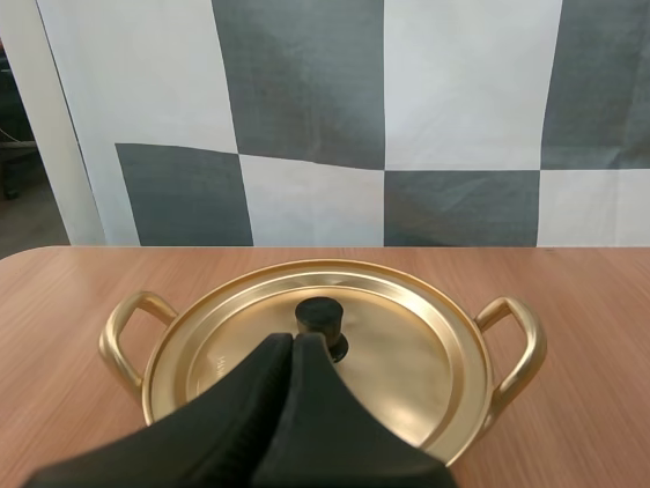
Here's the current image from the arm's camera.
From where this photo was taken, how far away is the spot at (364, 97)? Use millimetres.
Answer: approx. 423 millimetres
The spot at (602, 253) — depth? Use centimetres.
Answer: approx. 43.2 centimetres
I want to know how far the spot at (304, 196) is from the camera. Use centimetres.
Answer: approx. 47.8 centimetres
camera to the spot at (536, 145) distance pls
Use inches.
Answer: approx. 16.8 inches
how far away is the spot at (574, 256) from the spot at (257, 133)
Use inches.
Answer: approx. 13.3 inches
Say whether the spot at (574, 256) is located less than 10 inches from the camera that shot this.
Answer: no
